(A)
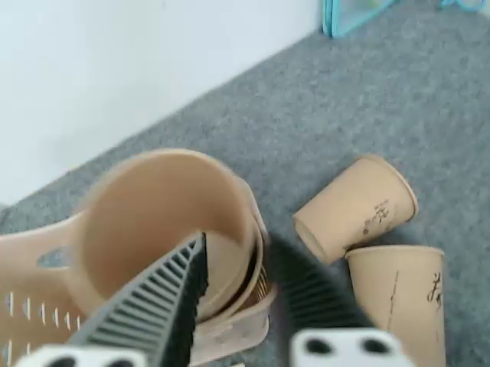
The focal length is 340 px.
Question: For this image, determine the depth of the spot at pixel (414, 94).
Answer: 405 millimeters.

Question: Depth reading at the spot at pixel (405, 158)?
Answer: 364 millimeters.

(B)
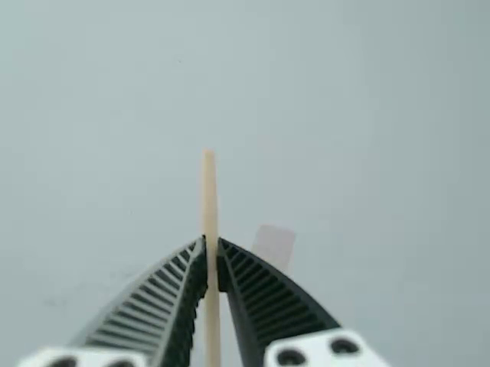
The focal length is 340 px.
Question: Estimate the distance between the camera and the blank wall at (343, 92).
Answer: 539 millimeters.

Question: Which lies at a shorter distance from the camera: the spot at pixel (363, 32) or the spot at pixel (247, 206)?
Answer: The spot at pixel (247, 206).

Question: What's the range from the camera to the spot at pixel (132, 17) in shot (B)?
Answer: 503 millimeters.

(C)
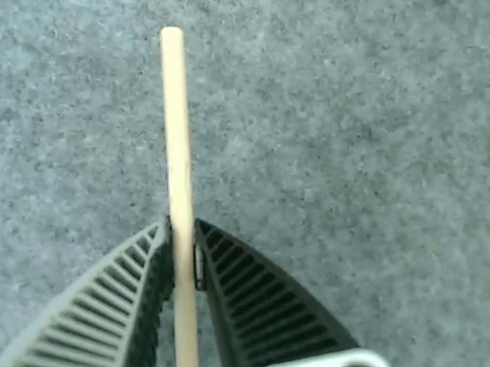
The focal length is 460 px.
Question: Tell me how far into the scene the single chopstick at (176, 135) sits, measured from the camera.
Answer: 132 millimeters.

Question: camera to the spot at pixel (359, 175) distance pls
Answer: 149 millimeters.

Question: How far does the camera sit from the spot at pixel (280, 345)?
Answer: 86 millimeters.

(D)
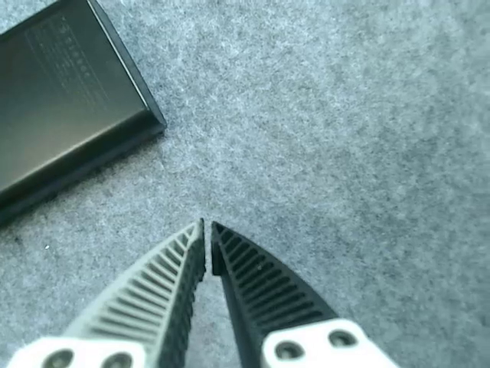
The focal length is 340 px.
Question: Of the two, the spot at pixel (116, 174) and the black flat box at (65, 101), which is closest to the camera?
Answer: The black flat box at (65, 101).

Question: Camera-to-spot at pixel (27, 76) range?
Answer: 143 millimeters.

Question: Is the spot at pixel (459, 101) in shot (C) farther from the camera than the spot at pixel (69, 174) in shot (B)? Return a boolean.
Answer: False

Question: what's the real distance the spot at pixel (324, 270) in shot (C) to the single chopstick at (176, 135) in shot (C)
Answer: 62 millimeters.

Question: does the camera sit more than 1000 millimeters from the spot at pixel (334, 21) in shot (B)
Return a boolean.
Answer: False

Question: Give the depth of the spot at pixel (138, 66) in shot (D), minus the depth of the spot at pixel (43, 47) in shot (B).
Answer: -306 millimeters.

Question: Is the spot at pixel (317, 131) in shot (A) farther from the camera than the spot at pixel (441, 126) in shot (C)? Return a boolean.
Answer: True

